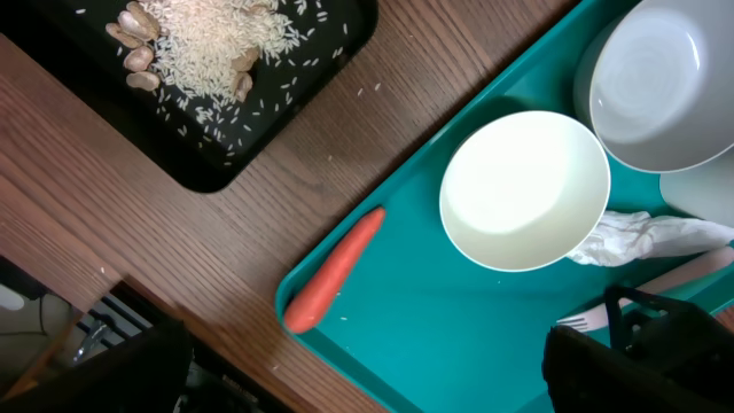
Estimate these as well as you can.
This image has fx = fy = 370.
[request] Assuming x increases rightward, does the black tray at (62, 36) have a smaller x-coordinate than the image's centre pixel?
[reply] yes
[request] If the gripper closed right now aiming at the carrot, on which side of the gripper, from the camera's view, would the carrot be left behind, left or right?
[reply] left
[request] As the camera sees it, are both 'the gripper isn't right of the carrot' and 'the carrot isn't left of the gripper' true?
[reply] no
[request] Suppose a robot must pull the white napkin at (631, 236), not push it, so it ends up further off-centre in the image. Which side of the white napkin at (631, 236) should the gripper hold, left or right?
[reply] right
